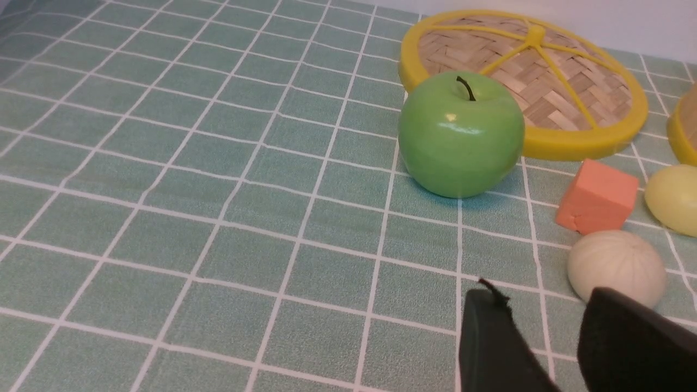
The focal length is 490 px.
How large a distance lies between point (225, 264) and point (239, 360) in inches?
2.24

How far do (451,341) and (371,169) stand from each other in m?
0.135

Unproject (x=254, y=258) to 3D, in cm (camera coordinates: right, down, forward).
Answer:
(-5.4, 3.1, 27.1)

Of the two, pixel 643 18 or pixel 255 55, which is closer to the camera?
pixel 255 55

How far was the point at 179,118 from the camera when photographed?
349mm

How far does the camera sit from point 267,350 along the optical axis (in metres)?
0.234

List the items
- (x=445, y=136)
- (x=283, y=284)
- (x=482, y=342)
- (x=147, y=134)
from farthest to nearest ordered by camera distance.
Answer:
(x=147, y=134), (x=445, y=136), (x=283, y=284), (x=482, y=342)

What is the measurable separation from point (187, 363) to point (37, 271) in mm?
93

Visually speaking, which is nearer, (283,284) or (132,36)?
(283,284)

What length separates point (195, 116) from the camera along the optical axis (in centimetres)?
35.3

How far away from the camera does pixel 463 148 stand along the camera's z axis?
292 mm

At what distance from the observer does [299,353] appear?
0.236 m

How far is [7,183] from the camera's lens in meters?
0.283

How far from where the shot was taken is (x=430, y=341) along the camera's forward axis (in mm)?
252

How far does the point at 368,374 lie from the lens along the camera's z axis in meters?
0.233

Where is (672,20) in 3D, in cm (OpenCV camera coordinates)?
(33.1, -18.8, 50.8)

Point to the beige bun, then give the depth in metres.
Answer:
(616, 265), 0.266 metres

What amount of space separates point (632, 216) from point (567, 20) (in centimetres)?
26.9
